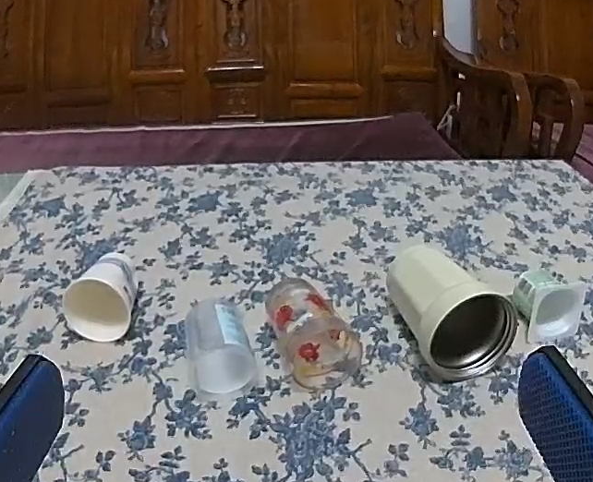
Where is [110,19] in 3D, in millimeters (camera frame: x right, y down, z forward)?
(-529, -619, 1457)

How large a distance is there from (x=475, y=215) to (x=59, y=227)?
591mm

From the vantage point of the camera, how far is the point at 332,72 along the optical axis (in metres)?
1.535

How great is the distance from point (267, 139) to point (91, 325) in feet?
3.073

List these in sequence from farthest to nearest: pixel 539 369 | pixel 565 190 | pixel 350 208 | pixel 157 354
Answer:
pixel 565 190 > pixel 350 208 > pixel 157 354 > pixel 539 369

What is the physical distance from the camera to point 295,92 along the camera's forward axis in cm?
154.2

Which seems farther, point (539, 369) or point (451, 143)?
point (451, 143)

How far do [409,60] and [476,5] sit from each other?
28.4 cm

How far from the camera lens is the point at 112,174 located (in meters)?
0.912

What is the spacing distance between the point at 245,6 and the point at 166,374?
4.077 ft

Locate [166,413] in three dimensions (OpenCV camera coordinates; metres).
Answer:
(-0.108, 0.146, 0.456)

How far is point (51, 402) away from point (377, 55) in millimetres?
1551

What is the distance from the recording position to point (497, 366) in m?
0.513

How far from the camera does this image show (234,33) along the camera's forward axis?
4.901 feet

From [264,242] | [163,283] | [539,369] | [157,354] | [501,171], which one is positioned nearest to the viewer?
[539,369]

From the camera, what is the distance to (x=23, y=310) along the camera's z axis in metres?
0.569

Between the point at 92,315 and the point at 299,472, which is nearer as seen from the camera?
the point at 299,472

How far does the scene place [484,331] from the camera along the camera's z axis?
20.43 inches

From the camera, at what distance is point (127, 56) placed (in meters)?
1.489

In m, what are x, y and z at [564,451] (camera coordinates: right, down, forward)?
(0.051, 0.041, 0.094)

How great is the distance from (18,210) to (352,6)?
1.101 metres

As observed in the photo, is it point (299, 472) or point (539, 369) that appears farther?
point (299, 472)

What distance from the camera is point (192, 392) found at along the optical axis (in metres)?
0.483
